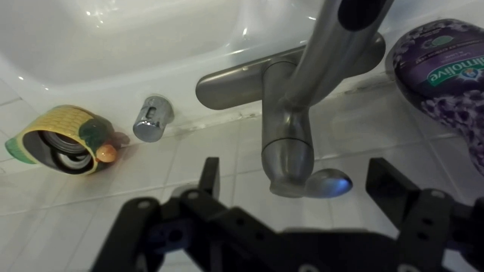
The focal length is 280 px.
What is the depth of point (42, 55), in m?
0.446
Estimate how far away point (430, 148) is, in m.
0.292
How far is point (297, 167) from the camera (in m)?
0.246
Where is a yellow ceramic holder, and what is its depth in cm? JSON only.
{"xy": [61, 132], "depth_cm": 40.3}
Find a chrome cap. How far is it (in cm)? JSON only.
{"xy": [152, 121], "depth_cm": 38.2}
